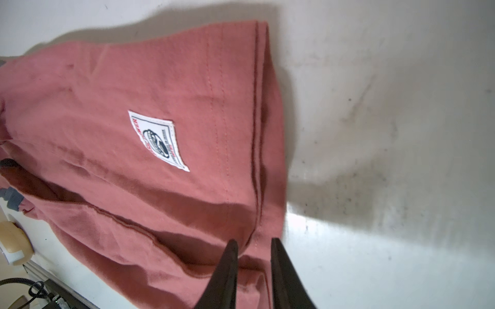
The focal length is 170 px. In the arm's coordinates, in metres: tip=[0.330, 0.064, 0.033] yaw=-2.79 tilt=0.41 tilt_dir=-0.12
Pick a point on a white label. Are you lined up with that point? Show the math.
White label: at (159, 142)
Spot straight below the gripper: (263, 224)
Error right in the picture: about -0.072 m
Error up in the picture: about 0.049 m
Picture right, in the arm's axes = (cos(yaw), sin(yaw)) = (cos(-2.79), sin(-2.79)) = (-0.939, -0.344)
Picture up, in the arm's axes = (-sin(yaw), cos(yaw)) = (0.344, -0.939)
Move = error right * picture right + error up * picture up = -0.072 * (-0.939, -0.344) + 0.049 * (0.344, -0.939) = (0.084, -0.021) m
Target = tip + move = (0.330, 0.064) + (0.084, -0.021) = (0.414, 0.043) m
Distance to move = sqrt(0.084^2 + (-0.021)^2) = 0.087 m
Lined up (within 0.02 m)? 0.087 >= 0.02, so no
